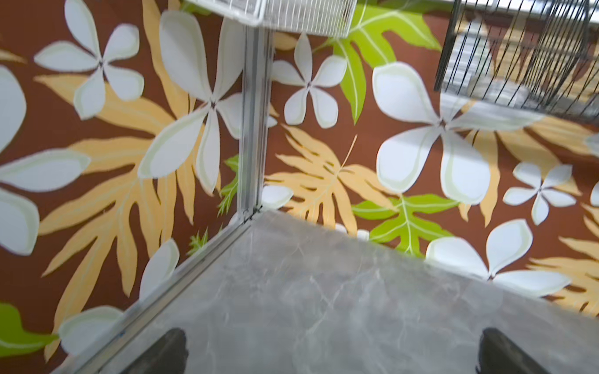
Prompt: Say whether pixel 575,283 is located less than 70 cm from the camera that shot this.
Response: yes

Prompt: Say whether pixel 237,294 is located less than 70 cm from the camera that shot this.
Response: yes

Prompt: Say whether pixel 177,245 is located less than 90 cm from the camera that shot this.
Response: yes

Prompt: Say whether pixel 474,248 is located less than 20 cm from the camera that shot this.
Response: no

Prompt: Say whether pixel 442,15 is located less than 30 cm from the camera that shot this.
Response: no

Prompt: Say whether pixel 437,84 is located less than 77 cm from the camera that shot this.
Response: yes

Prompt: Is pixel 123,118 less than 60 cm from the camera?
Response: yes

Prompt: How far would I have to move to get from pixel 474,248 to pixel 123,118 in a straight line? Measure in cm. Number only.
Response: 54.6

